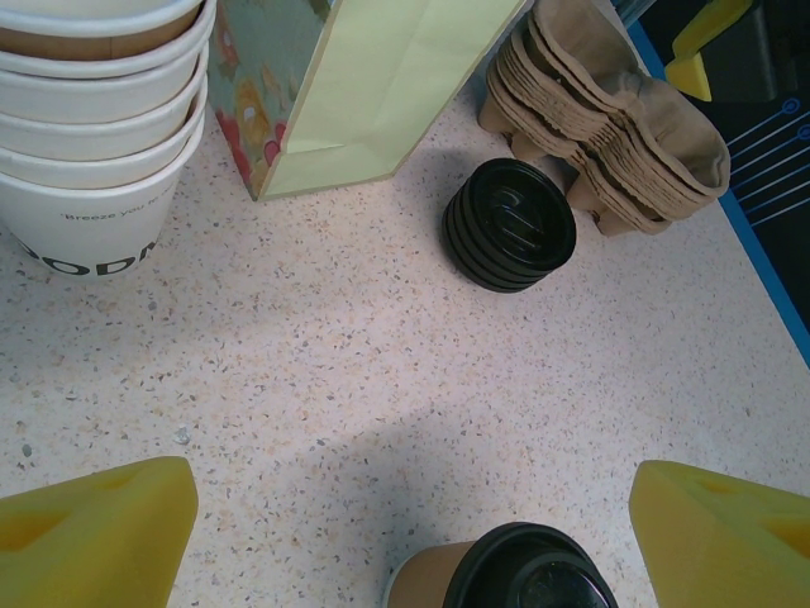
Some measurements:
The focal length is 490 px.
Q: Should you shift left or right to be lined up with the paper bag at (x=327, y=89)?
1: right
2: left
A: 2
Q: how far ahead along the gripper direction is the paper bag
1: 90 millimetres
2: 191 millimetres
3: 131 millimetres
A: 2
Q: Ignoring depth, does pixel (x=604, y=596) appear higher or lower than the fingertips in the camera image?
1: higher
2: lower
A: 2
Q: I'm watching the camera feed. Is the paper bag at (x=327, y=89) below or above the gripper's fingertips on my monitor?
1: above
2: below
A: 1
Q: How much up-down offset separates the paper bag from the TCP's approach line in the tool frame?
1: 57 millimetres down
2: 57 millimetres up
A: 2
